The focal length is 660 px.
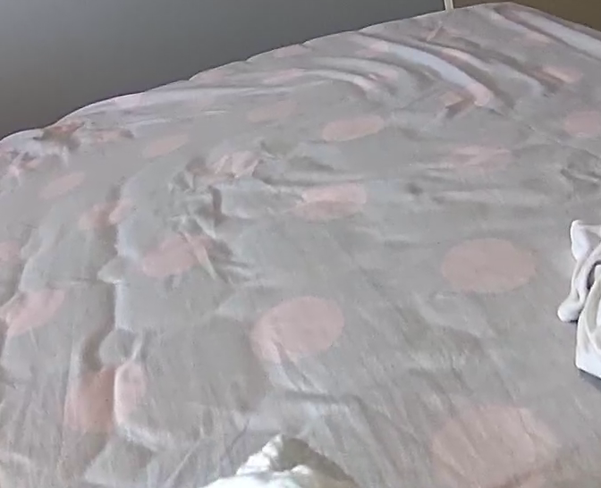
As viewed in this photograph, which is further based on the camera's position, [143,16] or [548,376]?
[143,16]

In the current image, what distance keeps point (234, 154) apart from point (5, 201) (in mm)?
365

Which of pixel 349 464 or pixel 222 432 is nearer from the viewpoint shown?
pixel 349 464

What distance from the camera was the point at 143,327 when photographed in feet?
1.762

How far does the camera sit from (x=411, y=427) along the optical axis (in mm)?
379

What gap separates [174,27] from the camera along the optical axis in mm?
1891

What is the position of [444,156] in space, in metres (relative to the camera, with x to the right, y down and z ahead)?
(0.144, -0.090, 0.668)

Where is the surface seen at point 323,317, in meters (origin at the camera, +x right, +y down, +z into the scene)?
(0.017, 0.054, 0.489)

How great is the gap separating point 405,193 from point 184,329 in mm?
239

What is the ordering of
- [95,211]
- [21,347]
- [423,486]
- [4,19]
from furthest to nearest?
[4,19] > [95,211] > [21,347] > [423,486]

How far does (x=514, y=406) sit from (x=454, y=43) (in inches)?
31.80

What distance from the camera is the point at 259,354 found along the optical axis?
1.552 ft

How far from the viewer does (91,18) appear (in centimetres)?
183.8

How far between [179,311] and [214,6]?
1.549 meters

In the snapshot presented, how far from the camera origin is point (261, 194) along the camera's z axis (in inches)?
27.24

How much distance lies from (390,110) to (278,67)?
0.382m

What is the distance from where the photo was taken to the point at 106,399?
1.538 ft

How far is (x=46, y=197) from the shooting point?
87.2 centimetres

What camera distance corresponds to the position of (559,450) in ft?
1.103

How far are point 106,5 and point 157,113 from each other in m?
0.967

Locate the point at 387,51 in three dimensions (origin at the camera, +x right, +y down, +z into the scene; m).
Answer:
(0.140, -0.322, 1.076)

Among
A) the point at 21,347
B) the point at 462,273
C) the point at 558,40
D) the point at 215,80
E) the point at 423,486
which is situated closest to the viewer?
the point at 423,486

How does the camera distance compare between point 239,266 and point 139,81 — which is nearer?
point 239,266
